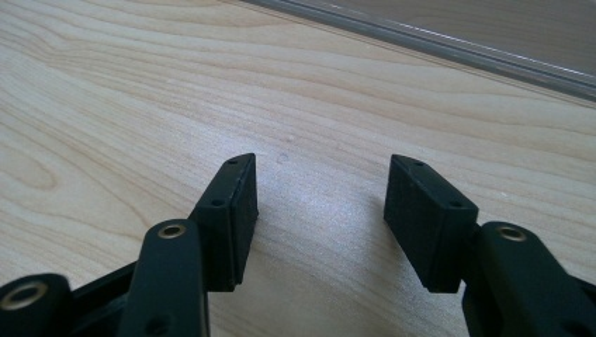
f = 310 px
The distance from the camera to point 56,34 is 16.0 centimeters.
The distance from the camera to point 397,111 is 13.8 centimeters.
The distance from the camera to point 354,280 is 10.4 centimeters.
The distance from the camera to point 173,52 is 15.3 centimeters.
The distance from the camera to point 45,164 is 12.3 centimeters.
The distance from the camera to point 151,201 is 11.6 centimeters.
